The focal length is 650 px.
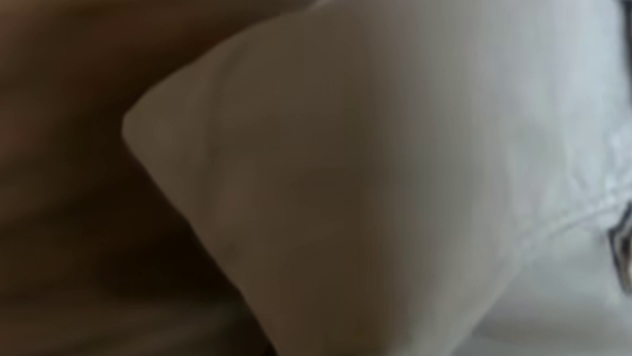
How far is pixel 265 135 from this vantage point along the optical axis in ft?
0.348

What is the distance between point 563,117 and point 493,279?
30 millimetres

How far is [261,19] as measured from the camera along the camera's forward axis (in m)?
0.108

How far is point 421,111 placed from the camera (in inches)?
4.16

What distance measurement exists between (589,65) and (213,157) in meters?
0.066

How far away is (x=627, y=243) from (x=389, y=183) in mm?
45

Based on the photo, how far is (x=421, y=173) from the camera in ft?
0.347

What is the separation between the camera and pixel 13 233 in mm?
114

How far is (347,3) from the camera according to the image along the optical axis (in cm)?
10.6

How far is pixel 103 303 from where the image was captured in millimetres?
117

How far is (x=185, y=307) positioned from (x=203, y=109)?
0.036 m

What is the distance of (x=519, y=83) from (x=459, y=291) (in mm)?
36

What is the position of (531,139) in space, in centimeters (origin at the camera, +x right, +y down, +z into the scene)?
(3.7, -0.7, 10.9)

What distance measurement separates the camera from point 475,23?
107mm

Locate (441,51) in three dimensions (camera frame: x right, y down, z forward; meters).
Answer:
(0.021, -0.021, 0.106)

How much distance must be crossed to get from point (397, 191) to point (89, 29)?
0.057 m

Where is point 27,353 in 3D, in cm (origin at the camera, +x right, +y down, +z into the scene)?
(-5.0, 3.0, 11.9)

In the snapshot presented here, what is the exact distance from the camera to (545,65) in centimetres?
10.9
